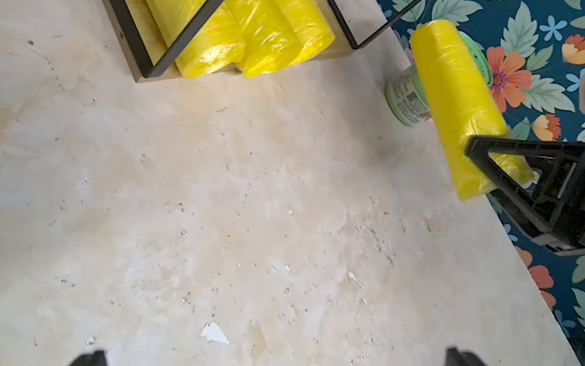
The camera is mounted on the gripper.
[request] How far away does the spot at [545, 11] sit from the point where this was shot (centimetres)? No need to be exact.
[reply] Around 59 centimeters.
[request] Find the distance between the spot at [355, 152] and the camera. [centimetres] No need to be exact.
[reply] Around 47 centimeters.
[request] Say the depth of the spot at [386, 65]. [centimetres] No need to be exact.
[reply] Around 58 centimeters.
[request] quick check: the spot at [68, 321] or the spot at [414, 179] closer to cam?
[reply] The spot at [68, 321].
[request] How far off is the spot at [280, 46] from the spot at [68, 321] (centimetres)? No need to be exact.
[reply] Around 23 centimeters.
